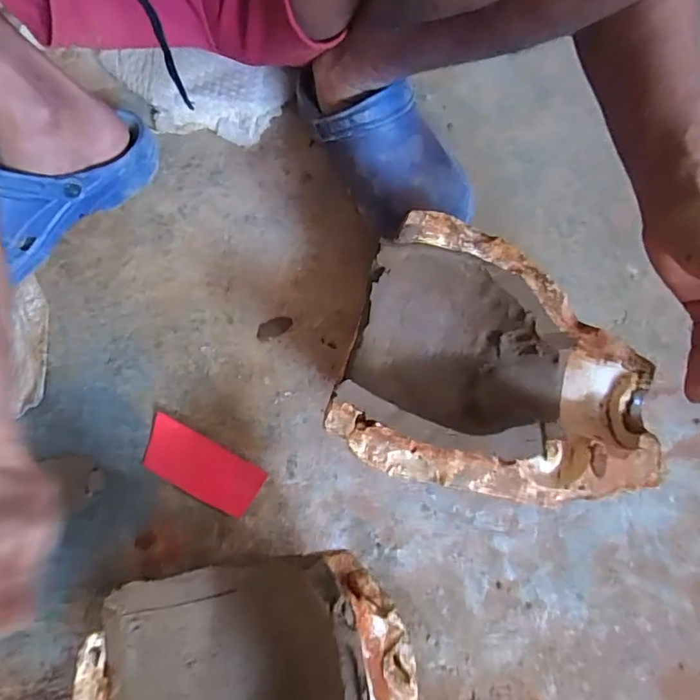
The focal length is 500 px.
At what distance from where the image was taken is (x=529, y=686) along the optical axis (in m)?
0.352

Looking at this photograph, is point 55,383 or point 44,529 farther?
point 55,383

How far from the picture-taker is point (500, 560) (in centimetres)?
38.3

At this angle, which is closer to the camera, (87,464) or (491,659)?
(491,659)

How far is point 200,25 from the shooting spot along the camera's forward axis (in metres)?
0.437

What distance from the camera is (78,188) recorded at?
47.3 cm

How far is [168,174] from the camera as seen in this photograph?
21.39 inches

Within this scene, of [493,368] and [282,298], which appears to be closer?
[493,368]

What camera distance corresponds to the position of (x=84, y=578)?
1.283 ft

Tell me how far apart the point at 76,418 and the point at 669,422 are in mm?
502

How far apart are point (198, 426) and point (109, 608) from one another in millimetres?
165

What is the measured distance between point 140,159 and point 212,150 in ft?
0.252

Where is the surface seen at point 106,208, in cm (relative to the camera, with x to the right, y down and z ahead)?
(-24.9, -14.5, 51.7)

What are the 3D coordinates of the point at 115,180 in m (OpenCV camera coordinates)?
(-0.232, -0.168, 0.500)

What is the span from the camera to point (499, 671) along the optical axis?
14.06 inches

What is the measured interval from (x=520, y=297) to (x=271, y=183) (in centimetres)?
29.4

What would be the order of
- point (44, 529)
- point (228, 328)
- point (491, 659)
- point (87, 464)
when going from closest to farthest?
point (44, 529), point (491, 659), point (87, 464), point (228, 328)

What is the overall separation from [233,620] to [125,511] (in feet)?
0.452

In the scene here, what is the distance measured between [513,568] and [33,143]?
0.537 meters

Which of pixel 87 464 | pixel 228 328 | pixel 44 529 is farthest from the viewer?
pixel 228 328

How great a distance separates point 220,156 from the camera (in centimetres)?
54.4

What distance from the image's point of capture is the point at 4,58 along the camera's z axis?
407 mm

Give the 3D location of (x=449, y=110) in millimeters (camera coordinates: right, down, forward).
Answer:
(111, -266, 562)
